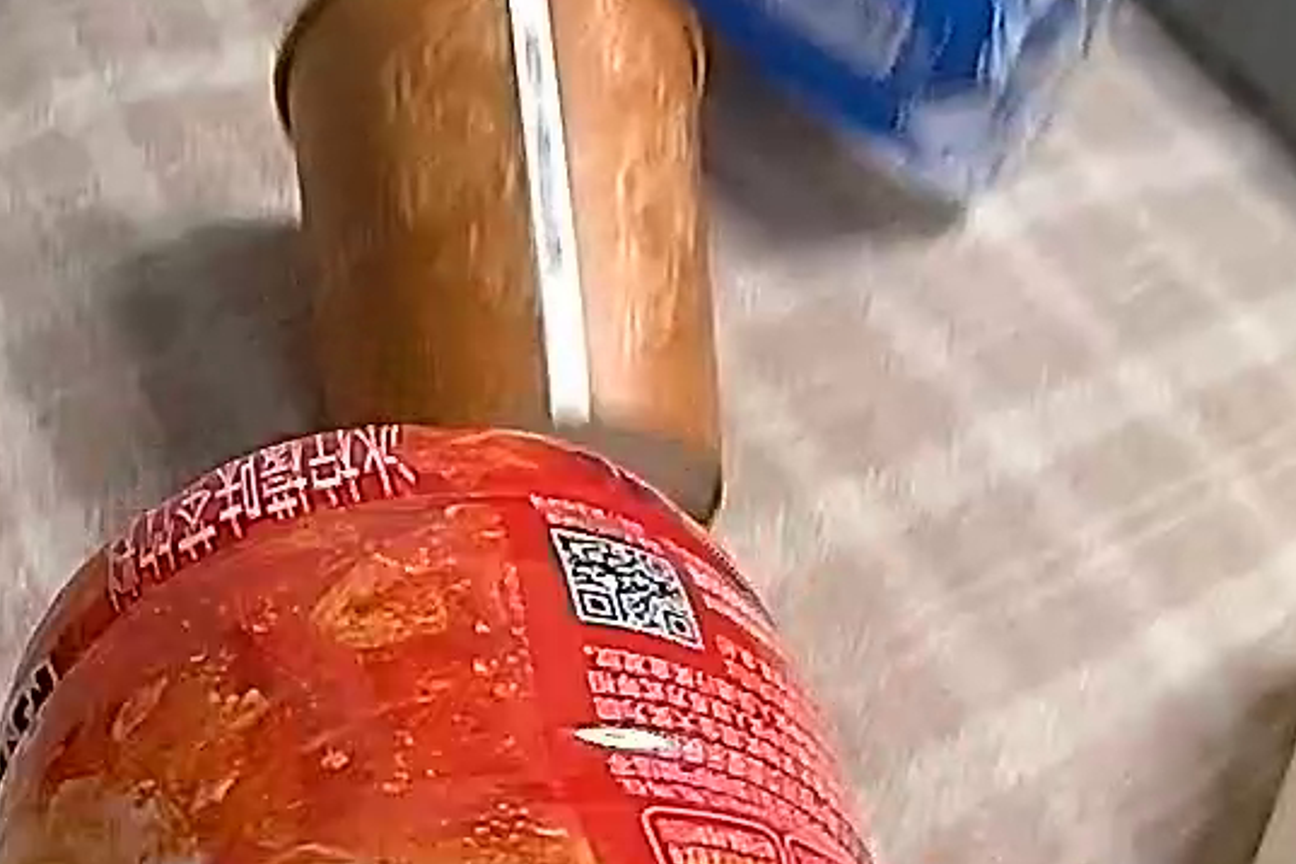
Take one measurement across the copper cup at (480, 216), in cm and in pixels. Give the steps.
Physical size ≈ 5.9 cm
Edge pixels: (306, 224), (703, 206)
Size in the image = √((703 − 306)² + (224 − 206)²) = 397 px
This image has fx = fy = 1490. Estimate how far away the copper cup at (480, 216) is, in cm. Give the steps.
Depth = focal length × physical size ÷ size in the image = 1490 × 5.9 ÷ 397 = 22.1 cm
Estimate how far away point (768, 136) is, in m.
0.301
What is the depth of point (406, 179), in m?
0.203
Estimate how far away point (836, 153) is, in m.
0.301
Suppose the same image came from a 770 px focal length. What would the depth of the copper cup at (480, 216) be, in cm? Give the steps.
Depth = focal length × physical size ÷ size in the image = 770 × 5.9 ÷ 397 = 11.4 cm
